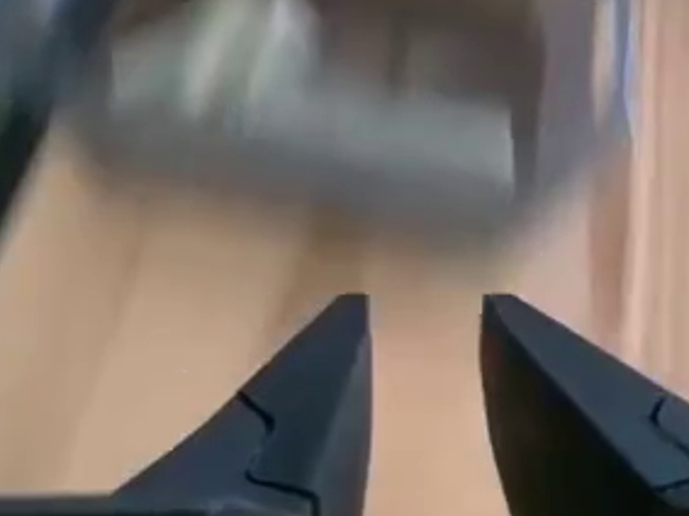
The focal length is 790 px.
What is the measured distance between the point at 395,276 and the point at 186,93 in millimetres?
110

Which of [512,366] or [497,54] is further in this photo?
[497,54]

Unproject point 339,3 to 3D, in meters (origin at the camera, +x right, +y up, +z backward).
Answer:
(-0.002, 0.110, -0.334)

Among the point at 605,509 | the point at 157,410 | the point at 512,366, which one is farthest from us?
the point at 157,410

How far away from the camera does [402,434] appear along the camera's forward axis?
0.271m

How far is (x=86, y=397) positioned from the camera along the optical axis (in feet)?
0.893

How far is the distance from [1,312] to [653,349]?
23.3 centimetres

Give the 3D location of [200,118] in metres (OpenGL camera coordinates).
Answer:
(-0.056, 0.055, -0.306)

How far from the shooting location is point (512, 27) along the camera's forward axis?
1.086 feet

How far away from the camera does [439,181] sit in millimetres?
300

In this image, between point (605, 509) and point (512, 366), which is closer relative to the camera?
point (605, 509)

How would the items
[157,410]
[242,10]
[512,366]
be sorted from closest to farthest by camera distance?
[512,366] → [157,410] → [242,10]

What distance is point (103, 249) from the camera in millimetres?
292

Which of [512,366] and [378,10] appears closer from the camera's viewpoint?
[512,366]

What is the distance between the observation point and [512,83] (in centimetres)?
32.1

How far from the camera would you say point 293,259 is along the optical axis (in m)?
0.293

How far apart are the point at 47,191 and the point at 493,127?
17.5 cm

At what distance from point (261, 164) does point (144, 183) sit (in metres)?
0.046

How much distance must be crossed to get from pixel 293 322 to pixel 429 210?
6.5 cm

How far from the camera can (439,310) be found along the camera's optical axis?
0.288 meters

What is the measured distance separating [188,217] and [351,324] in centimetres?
21.4

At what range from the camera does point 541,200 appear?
0.303 m

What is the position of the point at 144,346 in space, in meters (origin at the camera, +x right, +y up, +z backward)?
(-0.069, -0.030, -0.279)
